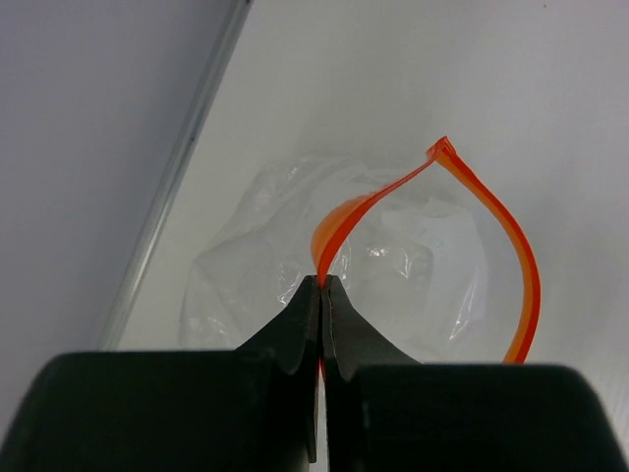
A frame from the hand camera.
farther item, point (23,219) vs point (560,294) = point (23,219)
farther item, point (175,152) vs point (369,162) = point (175,152)
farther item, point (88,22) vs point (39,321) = point (39,321)
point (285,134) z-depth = 42.3 cm
